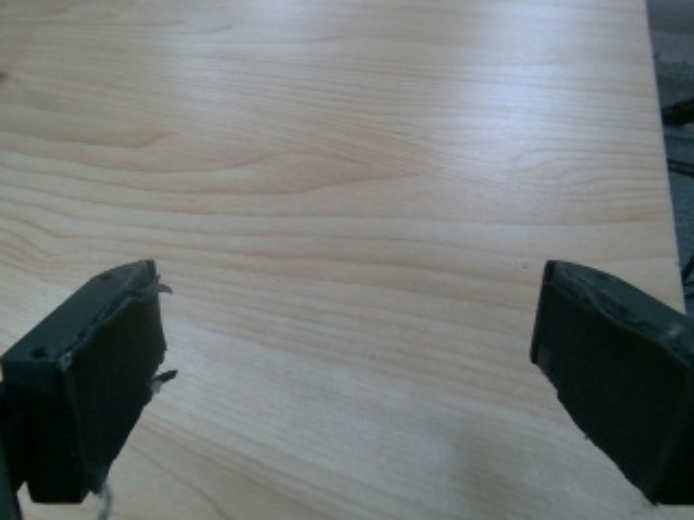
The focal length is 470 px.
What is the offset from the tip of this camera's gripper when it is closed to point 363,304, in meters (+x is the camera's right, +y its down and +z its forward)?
(0.005, 0.007, 0.036)

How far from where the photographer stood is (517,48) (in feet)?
0.777

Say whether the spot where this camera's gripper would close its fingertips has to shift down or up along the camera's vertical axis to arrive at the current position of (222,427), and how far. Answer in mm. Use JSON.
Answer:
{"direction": "down", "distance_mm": 39}

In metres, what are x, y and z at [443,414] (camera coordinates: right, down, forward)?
(0.025, 0.041, 0.127)

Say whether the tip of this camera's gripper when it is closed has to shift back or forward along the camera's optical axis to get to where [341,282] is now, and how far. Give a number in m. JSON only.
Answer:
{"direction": "forward", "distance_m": 0.041}

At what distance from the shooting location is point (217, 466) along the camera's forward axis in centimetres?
11.9

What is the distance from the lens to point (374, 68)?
23.1cm

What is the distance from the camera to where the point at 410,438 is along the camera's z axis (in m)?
0.123

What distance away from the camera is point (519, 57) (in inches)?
9.14

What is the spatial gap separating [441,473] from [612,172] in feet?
0.428

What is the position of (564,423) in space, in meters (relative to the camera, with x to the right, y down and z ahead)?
(0.056, 0.042, 0.126)

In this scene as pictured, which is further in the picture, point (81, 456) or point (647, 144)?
point (647, 144)

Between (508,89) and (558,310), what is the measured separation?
0.158 metres

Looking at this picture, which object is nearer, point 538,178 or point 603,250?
point 603,250

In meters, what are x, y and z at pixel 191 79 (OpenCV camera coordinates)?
(-0.078, -0.091, 0.230)

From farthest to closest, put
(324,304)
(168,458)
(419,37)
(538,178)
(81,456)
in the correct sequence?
(419,37)
(538,178)
(324,304)
(168,458)
(81,456)

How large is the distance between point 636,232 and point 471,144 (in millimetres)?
67

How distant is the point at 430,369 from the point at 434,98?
0.130 metres

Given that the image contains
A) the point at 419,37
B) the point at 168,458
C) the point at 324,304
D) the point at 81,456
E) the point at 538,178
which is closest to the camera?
the point at 81,456

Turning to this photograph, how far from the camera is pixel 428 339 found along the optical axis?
141 millimetres

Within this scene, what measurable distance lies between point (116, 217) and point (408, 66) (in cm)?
15.2

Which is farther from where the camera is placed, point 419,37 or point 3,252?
point 419,37

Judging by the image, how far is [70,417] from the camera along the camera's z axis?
0.203 ft

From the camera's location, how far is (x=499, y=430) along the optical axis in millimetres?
125

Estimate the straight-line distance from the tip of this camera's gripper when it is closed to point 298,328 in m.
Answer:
0.037

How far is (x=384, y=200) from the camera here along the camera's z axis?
176 millimetres

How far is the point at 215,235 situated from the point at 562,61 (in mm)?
181
